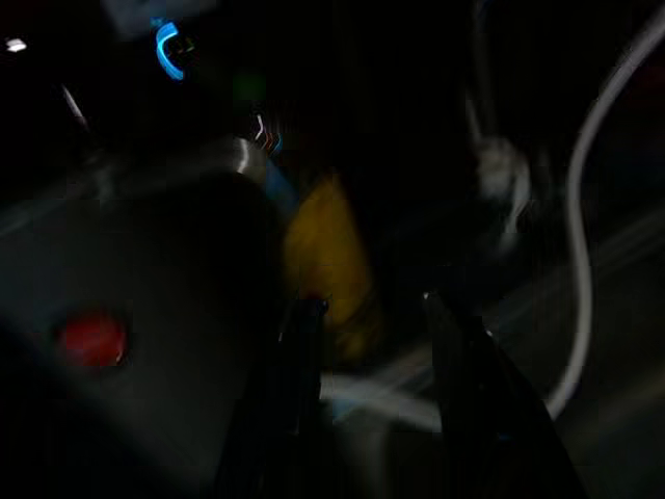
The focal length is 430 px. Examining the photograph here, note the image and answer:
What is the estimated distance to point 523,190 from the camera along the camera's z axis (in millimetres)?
404

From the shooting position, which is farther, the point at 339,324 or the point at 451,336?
the point at 339,324

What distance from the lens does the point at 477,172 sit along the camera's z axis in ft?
1.48

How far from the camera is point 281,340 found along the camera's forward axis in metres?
0.09

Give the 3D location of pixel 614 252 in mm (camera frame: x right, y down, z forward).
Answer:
(295, 4, 450)

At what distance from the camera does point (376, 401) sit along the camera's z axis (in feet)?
1.23

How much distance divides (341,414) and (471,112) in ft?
1.04

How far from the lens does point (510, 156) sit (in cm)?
41.4

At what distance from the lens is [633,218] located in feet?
1.51

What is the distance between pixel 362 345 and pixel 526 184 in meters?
0.22

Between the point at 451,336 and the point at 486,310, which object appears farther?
the point at 486,310

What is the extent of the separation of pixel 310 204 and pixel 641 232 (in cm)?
36.3

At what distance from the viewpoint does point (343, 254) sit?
0.38 metres

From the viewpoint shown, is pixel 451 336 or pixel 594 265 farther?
pixel 594 265

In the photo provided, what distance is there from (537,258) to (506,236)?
0.136 ft

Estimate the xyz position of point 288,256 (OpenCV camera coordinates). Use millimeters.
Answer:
(-42, 7, 371)

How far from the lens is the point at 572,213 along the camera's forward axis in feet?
1.37
